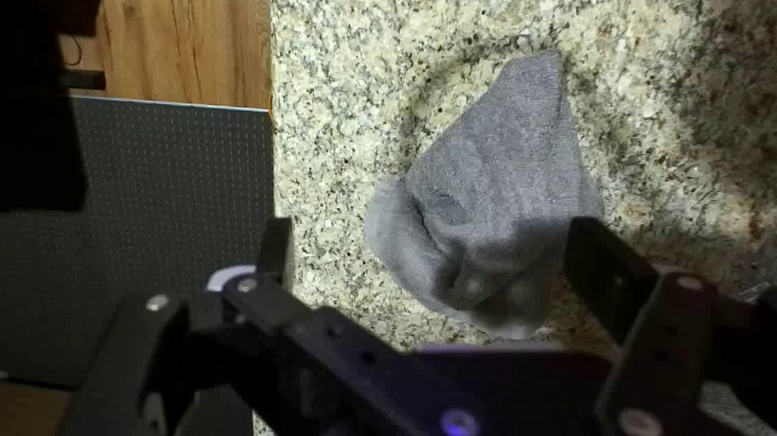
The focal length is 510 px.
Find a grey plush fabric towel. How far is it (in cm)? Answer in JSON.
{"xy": [469, 216], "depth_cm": 40.2}
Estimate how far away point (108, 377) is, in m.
0.087
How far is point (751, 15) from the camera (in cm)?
44.6
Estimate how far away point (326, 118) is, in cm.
54.4
